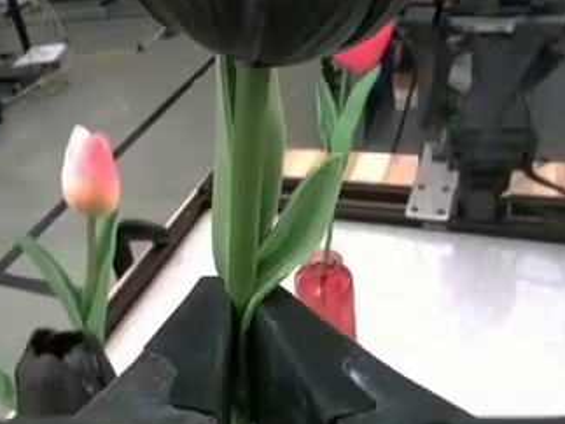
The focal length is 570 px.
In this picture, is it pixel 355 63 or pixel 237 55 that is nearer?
pixel 237 55

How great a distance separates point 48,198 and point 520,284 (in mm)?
2329

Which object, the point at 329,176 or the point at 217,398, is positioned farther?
the point at 329,176

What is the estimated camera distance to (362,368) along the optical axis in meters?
0.072

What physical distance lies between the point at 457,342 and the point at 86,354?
1.579 feet

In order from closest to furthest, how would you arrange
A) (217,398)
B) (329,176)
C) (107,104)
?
(217,398)
(329,176)
(107,104)

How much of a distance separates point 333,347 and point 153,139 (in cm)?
297.8

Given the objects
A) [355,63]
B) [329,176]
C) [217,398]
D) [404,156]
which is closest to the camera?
[217,398]

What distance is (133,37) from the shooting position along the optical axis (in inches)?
176.57

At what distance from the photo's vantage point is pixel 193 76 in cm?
363.8

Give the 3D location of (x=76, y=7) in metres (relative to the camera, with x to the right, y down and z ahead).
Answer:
(-1.985, -1.970, 5.187)

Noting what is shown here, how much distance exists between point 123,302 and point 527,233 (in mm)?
474

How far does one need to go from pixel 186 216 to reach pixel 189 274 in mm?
108

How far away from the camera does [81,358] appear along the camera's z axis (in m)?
0.169

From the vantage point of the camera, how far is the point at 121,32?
461.4cm

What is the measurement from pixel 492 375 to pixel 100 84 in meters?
3.558

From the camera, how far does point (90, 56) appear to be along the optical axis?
163.76 inches

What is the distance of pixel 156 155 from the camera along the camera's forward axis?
2.787 meters

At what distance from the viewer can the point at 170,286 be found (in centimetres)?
68.6

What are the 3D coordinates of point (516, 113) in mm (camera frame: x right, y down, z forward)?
(231, -100, 616)

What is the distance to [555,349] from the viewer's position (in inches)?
22.53

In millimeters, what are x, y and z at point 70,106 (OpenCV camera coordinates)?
(-1346, -676, 3435)
